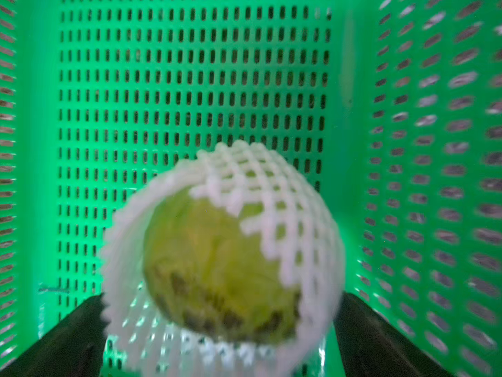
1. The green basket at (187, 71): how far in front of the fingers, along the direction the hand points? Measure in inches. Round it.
The green basket at (187, 71): 3 in.
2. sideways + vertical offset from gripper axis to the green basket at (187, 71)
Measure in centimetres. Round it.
You'd move 2 cm left and 8 cm up.
